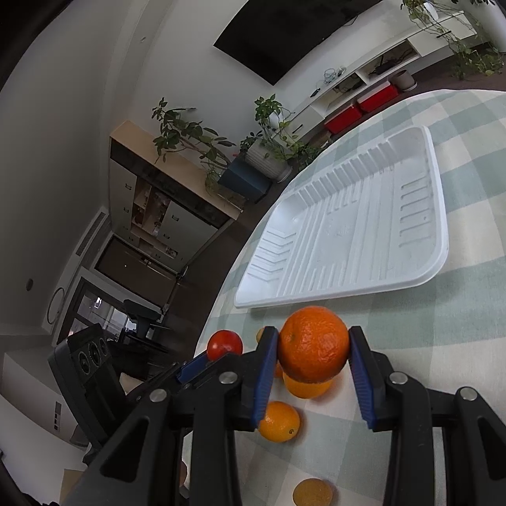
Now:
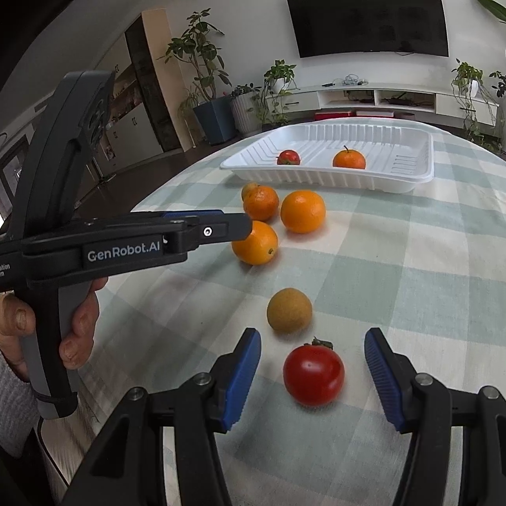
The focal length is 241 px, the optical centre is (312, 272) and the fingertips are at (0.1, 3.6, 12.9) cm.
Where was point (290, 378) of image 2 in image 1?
out of view
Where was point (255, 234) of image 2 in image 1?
[272, 421]
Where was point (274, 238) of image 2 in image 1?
[294, 415]
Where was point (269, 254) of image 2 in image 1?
[291, 434]
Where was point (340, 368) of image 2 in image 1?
out of view
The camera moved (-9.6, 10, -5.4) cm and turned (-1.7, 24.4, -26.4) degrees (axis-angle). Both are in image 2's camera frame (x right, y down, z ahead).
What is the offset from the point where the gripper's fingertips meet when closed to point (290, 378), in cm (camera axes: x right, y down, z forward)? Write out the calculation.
Match in image 1: out of view, so can't triangulate
Depth: about 11.1 cm
Right of the camera: about -1.1 cm
Down from the camera: about 5.2 cm
From the fingertips = (right, down, depth) - fingertips = (-1.1, 5.2, 11.1) - (0.1, 3.6, 12.9) = (-1.2, 1.6, -1.8) cm
Between the fingers? maybe
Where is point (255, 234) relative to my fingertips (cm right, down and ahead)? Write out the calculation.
Match in image 1: (272, 421)
Lens distortion: too large to triangulate
Depth: about 17.5 cm
Right of the camera = (x - centre x) * depth / focal length = (255 - 312) * 17.5 / 241 = -4.1 cm
Down from the camera = (y - centre y) * depth / focal length = (234 - 272) * 17.5 / 241 = -2.8 cm
From the fingertips = (right, down, depth) - fingertips = (-4.1, -2.8, 17.5) - (0.1, 3.6, 12.9) = (-4.2, -6.4, 4.6) cm
Between the fingers? no
